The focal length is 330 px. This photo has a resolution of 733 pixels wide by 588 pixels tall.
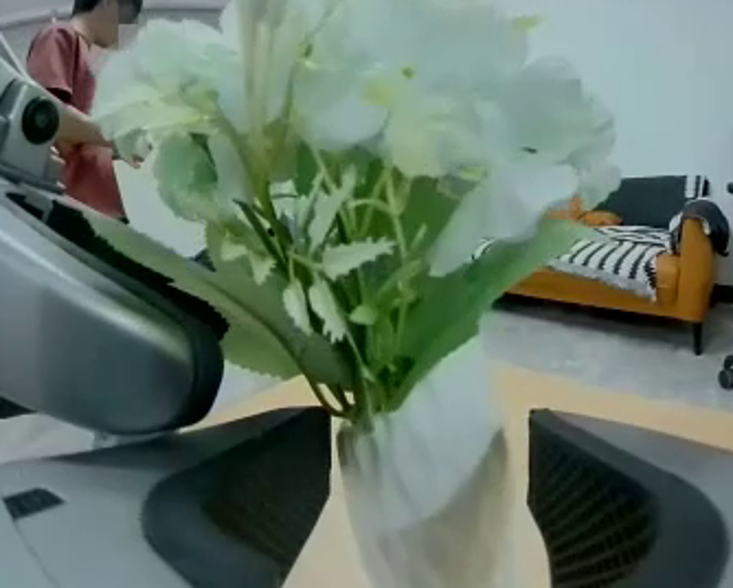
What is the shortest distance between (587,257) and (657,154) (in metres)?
0.78

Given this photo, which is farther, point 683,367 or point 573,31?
point 573,31

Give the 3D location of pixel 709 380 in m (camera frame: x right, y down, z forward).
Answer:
(1.086, 0.328, 0.734)

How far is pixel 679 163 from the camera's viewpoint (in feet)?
3.57

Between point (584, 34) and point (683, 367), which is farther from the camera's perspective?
point (584, 34)

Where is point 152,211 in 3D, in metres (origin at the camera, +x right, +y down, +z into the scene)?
(-1.594, -0.560, 2.258)

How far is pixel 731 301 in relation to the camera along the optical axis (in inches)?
41.37

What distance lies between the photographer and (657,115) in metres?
1.10

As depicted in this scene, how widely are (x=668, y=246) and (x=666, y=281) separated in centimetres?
16.6

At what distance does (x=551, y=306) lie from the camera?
1.60 metres

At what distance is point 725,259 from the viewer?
104.5 cm

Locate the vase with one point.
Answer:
(435, 571)

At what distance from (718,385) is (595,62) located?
1.68m

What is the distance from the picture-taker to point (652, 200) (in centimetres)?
120.8

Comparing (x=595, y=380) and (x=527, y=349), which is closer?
(x=595, y=380)

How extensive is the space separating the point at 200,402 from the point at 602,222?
179.7 centimetres

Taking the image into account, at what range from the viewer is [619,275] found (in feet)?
3.25

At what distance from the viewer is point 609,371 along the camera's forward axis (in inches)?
38.79
